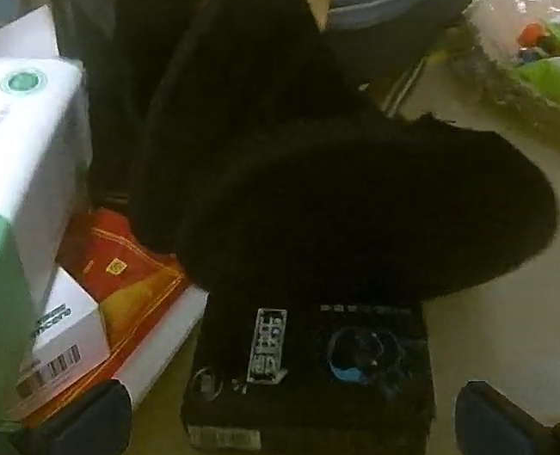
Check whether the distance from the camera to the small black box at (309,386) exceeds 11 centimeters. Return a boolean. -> true
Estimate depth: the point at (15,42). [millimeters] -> 469 millimeters
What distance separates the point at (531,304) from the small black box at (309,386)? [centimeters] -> 11.1 centimeters
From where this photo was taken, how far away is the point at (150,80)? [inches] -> 9.3 inches
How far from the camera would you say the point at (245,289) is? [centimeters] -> 20.3 centimeters
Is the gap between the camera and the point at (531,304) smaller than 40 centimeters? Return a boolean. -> true
